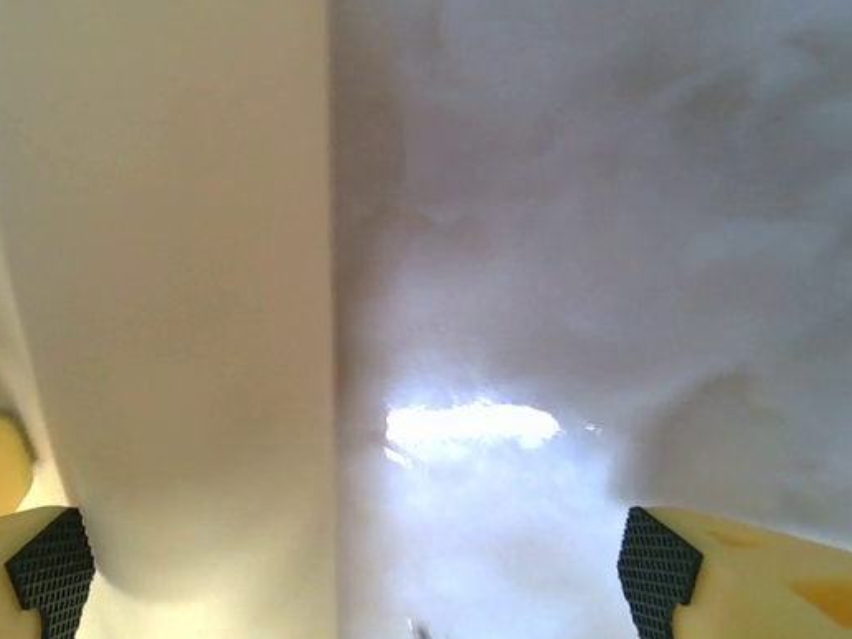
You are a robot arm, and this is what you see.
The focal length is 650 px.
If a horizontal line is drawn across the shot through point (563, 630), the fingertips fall above it.
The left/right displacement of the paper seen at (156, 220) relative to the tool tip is 3.2 cm to the left.
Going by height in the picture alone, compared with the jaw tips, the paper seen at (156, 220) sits higher.
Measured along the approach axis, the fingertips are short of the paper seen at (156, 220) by 2.9 cm.
